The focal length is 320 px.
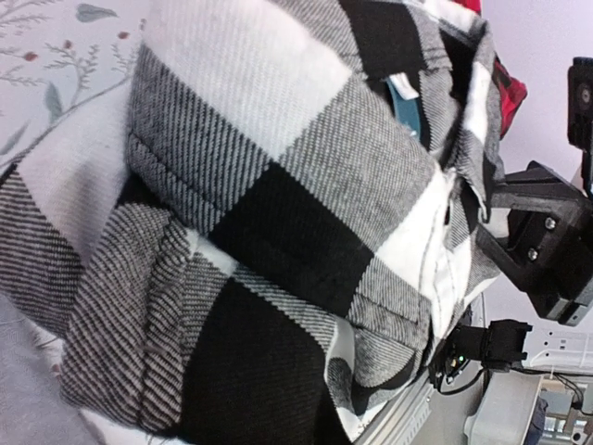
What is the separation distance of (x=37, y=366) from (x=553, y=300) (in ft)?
0.98

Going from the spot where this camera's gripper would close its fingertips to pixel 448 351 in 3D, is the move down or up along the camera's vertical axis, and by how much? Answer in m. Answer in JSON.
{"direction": "down", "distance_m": 0.186}

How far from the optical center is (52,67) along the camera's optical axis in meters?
0.15

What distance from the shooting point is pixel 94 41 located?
0.17 m

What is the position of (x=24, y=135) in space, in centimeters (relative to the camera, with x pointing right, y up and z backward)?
(-16.2, 4.9, -13.8)

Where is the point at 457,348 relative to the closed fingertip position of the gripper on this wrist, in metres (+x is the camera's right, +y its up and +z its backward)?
(0.294, -0.182, -0.390)

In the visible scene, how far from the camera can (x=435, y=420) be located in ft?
1.57

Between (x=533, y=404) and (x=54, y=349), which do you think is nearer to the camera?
(x=54, y=349)

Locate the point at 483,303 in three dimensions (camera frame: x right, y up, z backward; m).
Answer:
(0.467, -0.210, -0.664)

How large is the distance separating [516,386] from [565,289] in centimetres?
74.4

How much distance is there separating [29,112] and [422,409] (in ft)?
2.02

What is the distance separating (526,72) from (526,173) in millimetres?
453

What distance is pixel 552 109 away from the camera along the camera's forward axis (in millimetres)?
411

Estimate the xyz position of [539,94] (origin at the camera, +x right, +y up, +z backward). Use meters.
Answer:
(0.442, 0.223, -0.418)

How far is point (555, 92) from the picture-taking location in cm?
39.5

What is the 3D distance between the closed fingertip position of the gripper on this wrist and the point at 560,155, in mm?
615

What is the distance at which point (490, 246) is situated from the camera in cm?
15.5

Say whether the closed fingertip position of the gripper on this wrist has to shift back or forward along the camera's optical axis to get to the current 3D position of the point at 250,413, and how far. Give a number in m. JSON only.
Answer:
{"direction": "back", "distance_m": 0.044}

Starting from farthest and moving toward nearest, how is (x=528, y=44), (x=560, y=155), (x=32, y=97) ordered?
(x=560, y=155) > (x=528, y=44) > (x=32, y=97)

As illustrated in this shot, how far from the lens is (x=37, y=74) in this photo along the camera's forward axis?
0.14 m

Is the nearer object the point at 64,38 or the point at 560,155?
the point at 64,38

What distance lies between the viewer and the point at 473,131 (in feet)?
0.35

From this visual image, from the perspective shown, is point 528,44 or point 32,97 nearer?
point 32,97

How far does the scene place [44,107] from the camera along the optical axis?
14.6 cm

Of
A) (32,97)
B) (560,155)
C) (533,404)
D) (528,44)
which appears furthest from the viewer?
(533,404)

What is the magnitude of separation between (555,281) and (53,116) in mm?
312

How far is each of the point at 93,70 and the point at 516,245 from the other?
28.9 centimetres
